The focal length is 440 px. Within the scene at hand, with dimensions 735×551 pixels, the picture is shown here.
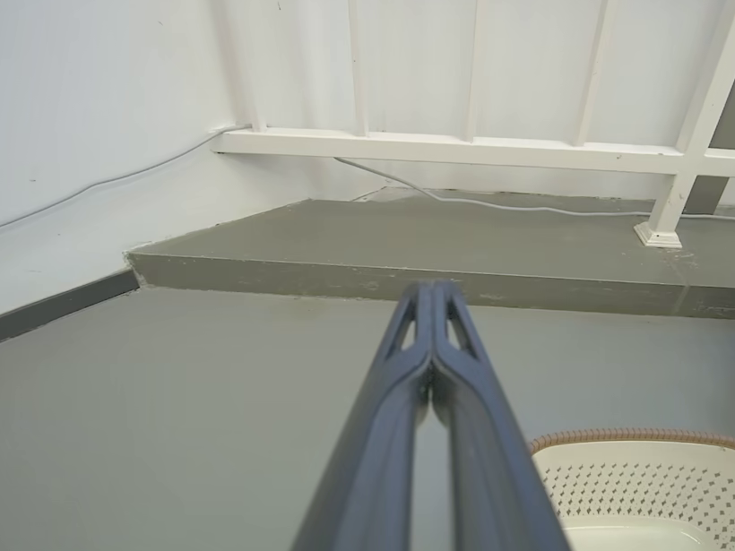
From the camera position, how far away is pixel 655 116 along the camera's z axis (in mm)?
901

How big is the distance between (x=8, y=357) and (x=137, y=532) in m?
0.429

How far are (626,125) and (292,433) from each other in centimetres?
94.0

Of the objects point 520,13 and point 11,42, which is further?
point 520,13

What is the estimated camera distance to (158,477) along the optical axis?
0.576m

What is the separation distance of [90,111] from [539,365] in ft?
2.637

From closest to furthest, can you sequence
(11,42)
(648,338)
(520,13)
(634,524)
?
(634,524), (11,42), (648,338), (520,13)

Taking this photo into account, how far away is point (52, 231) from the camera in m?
0.757

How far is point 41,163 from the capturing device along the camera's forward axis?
2.291ft

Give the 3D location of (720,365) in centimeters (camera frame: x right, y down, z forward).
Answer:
(57.5, 14.8, 64.7)

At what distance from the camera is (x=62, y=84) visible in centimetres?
66.0

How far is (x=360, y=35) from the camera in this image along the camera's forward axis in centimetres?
68.2

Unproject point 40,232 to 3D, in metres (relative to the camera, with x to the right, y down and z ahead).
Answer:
(-0.531, -0.071, 0.749)

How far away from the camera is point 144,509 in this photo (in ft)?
1.786

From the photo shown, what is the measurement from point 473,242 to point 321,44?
1.606 ft

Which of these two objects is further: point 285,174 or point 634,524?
point 285,174

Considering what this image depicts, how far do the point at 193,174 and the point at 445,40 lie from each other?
0.575 m

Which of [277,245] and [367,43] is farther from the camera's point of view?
[277,245]

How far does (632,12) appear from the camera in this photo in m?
0.791

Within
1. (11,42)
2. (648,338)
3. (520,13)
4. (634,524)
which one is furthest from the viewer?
(520,13)

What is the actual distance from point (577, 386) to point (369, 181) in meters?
0.621

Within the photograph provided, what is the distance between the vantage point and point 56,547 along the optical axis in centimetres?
51.1

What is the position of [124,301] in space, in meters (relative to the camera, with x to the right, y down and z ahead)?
(-0.449, 0.047, 0.848)
